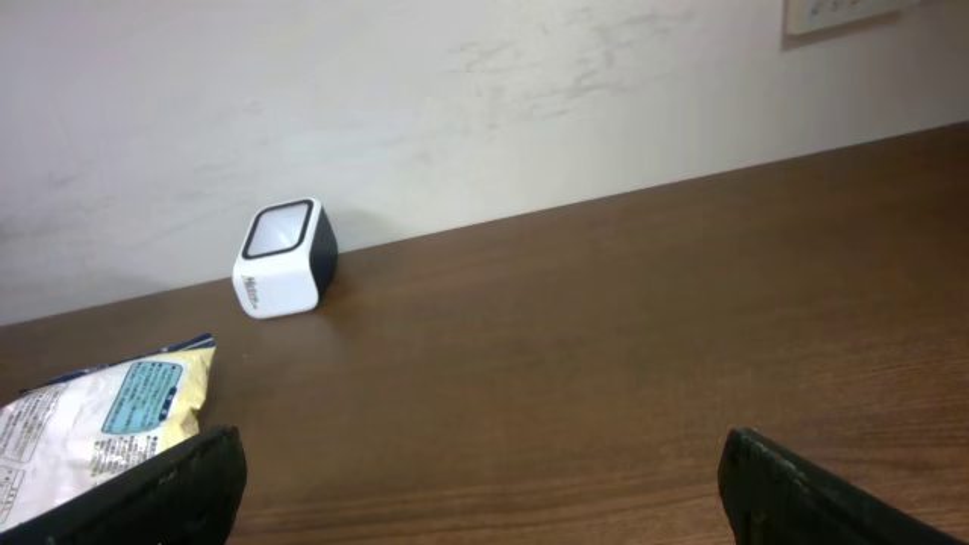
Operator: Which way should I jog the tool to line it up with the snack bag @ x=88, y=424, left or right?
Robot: left
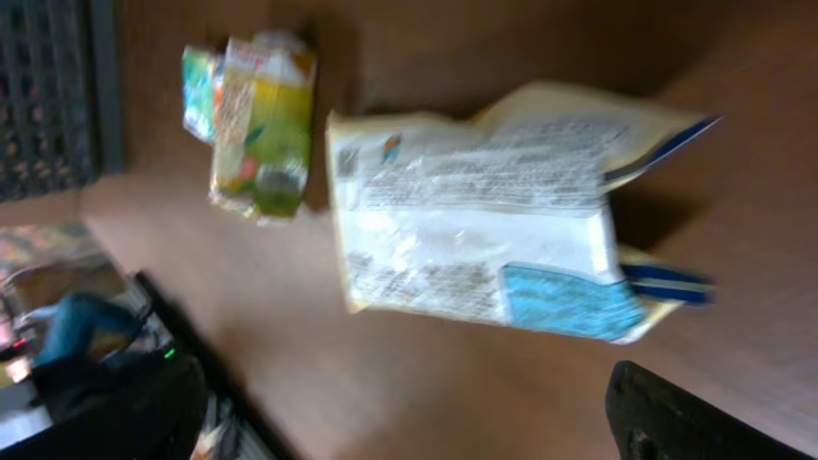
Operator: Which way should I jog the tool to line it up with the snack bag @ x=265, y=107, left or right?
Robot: left
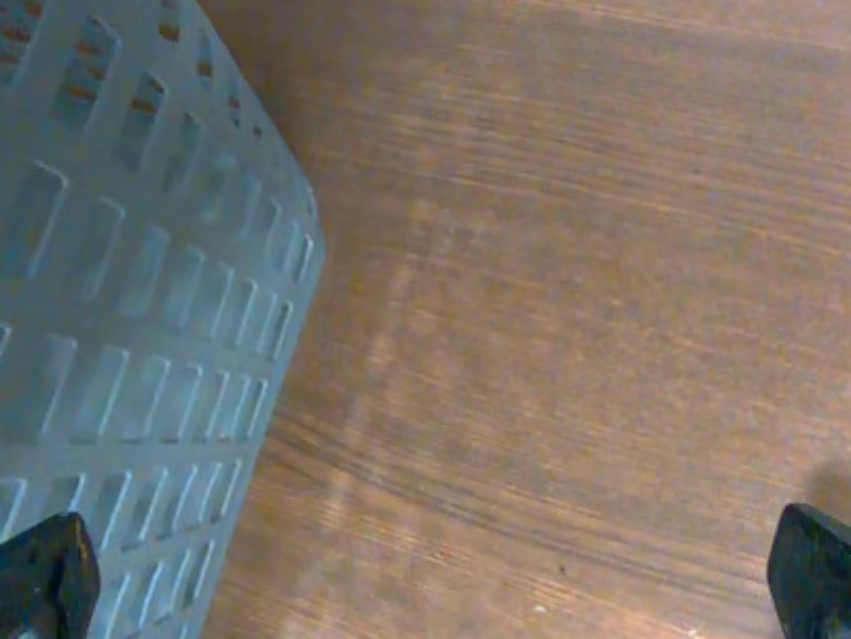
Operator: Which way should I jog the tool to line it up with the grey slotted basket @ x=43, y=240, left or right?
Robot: left
